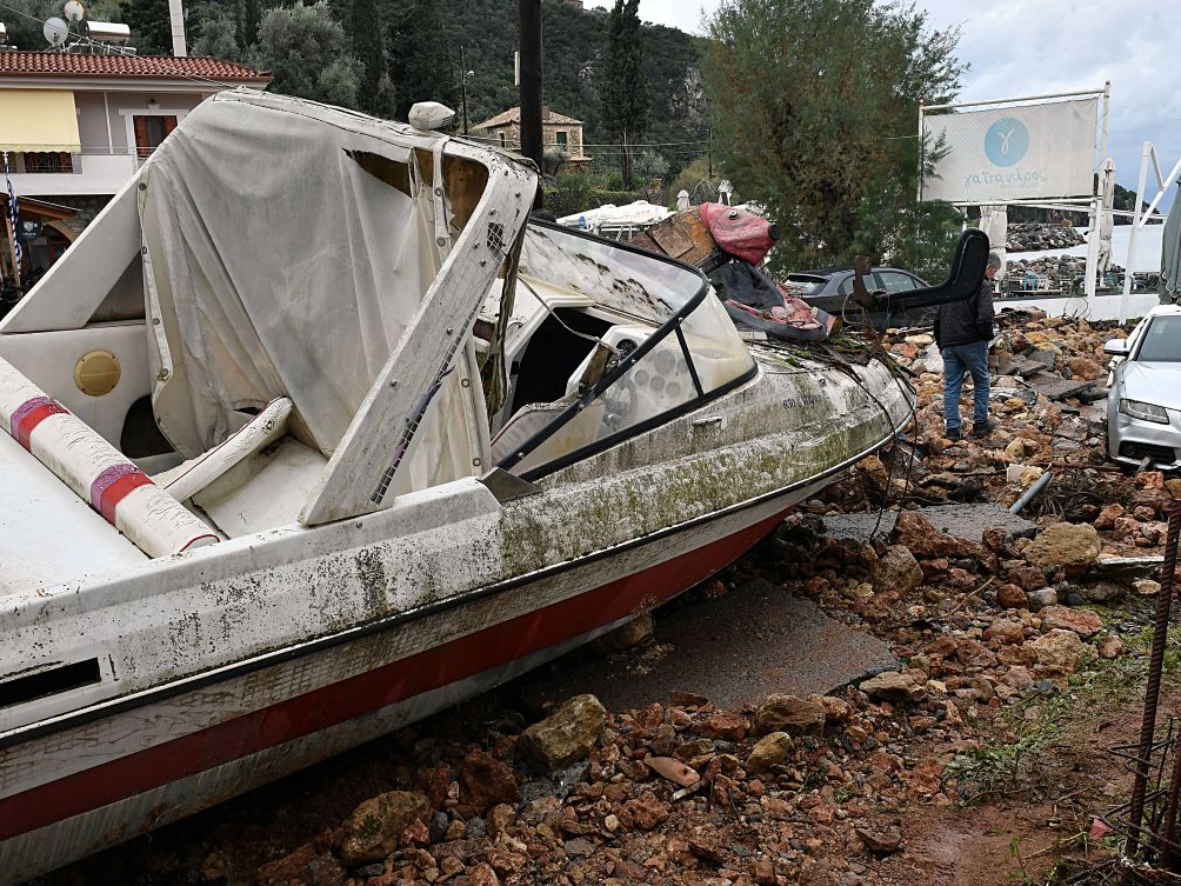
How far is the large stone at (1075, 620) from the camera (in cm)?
521.9
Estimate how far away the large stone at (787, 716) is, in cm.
405.1
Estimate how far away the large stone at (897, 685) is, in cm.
442.2
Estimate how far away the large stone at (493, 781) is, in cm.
372.3
